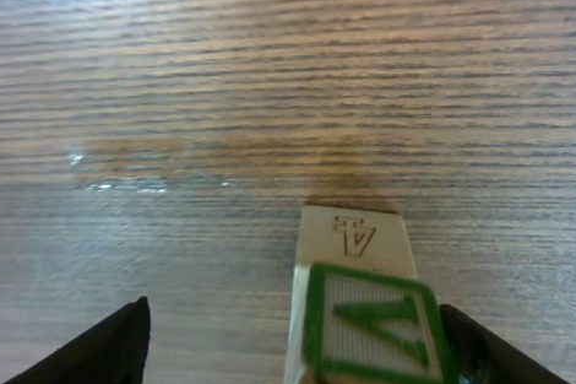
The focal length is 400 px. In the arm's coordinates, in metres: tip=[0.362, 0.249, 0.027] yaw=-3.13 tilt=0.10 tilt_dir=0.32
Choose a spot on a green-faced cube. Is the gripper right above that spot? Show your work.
Green-faced cube: pixel (374, 342)
Where the gripper would land: (301, 232)
Error right in the image ≈ 0.017 m
Error up in the image ≈ 0.010 m, after correcting for the viewing angle (in raw pixels, the point is below the landing spot)
Image right, in the arm's axes = (cos(yaw), sin(yaw)) = (cos(-3.13), sin(-3.13)) = (-1.000, -0.012)
Image up, in the arm's axes = (-sin(yaw), cos(yaw)) = (0.012, -1.000)
Move = error right × image right + error up × image up = 0.017 × (-1.000, -0.012) + 0.010 × (0.012, -1.000) = (-0.017, -0.010) m
New position = tip + move = (0.362, 0.249) + (-0.017, -0.010) = (0.345, 0.239) m
Distance to move = √((-0.017)² + (-0.010)²) = 0.01972 m
Lined up (within 0.02 m)? 0.01972 < 0.02, so yes
